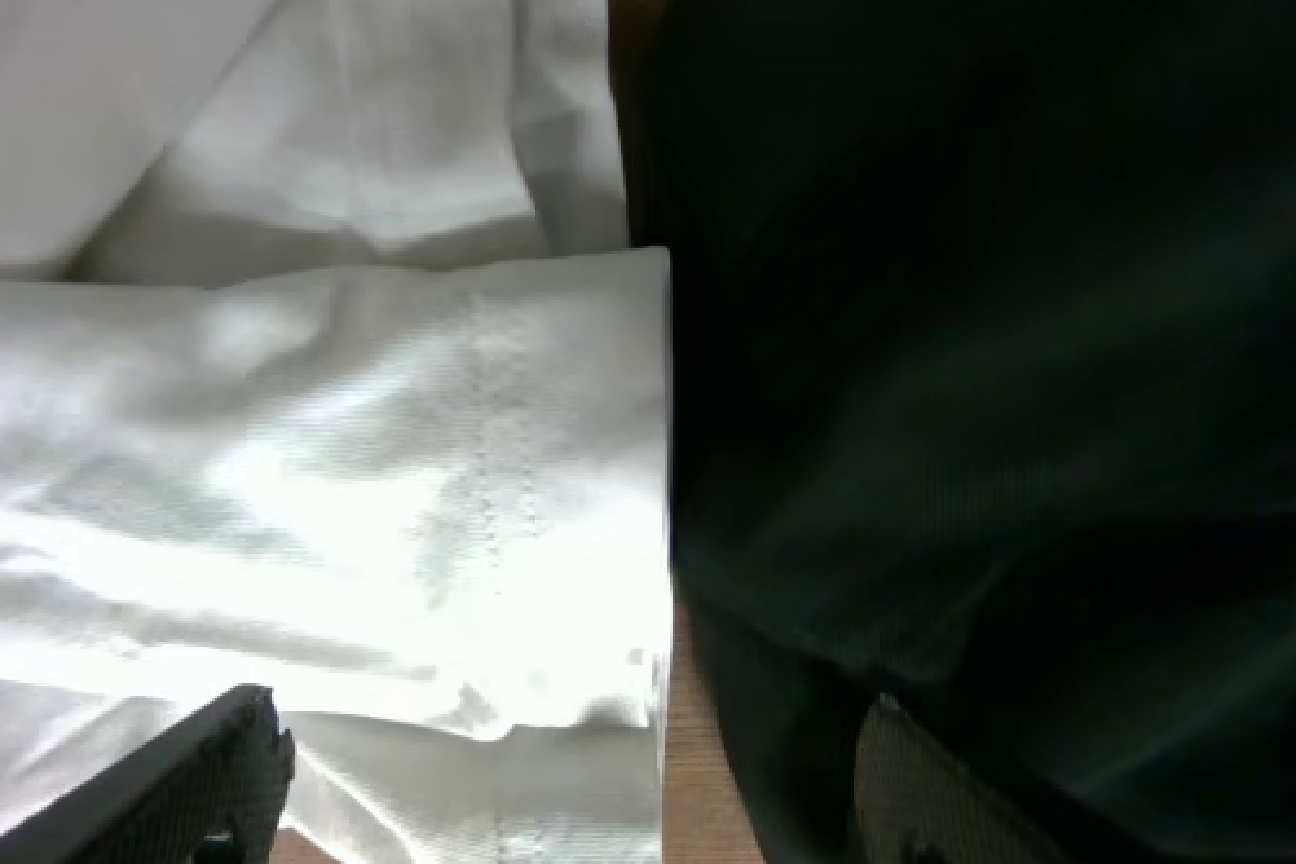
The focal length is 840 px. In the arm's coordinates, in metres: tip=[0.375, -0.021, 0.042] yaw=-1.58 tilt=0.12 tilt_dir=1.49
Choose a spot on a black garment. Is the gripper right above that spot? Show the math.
Black garment: pixel (1028, 172)
Spot straight below the gripper: (598, 560)
Offset right in the image ≈ 0.050 m
Offset up in the image ≈ 0.057 m
Image right, in the arm's axes = (cos(yaw), sin(yaw)) = (cos(-1.58), sin(-1.58)) = (-0.009, -1.000)
Image up, in the arm's axes = (-sin(yaw), cos(yaw)) = (1.000, -0.009)
Move = offset right × image right + offset up × image up = 0.050 × (-0.009, -1.000) + 0.057 × (1.000, -0.009) = (0.057, -0.051) m
Target = tip + move = (0.375, -0.021) + (0.057, -0.051) = (0.432, -0.072) m
Length of the move = √(0.057² + (-0.051)²) = 0.076 m
Lined up (within 0.02 m)? 0.076 ≥ 0.02, so no
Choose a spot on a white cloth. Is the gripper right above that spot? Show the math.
White cloth: pixel (298, 120)
Spot straight below the gripper: (598, 560)
Offset right in the image ≈ -0.044 m
Offset up in the image ≈ 0.063 m
Image right, in the arm's axes = (cos(yaw), sin(yaw)) = (cos(-1.58), sin(-1.58)) = (-0.009, -1.000)
Image up, in the arm's axes = (-sin(yaw), cos(yaw)) = (1.000, -0.009)
Move = offset right × image right + offset up × image up = -0.044 × (-0.009, -1.000) + 0.063 × (1.000, -0.009) = (0.063, 0.043) m
Target = tip + move = (0.375, -0.021) + (0.063, 0.043) = (0.438, 0.022) m
Length of the move = √(0.063² + 0.043²) = 0.076 m
Lined up (within 0.02 m)? 0.076 ≥ 0.02, so no
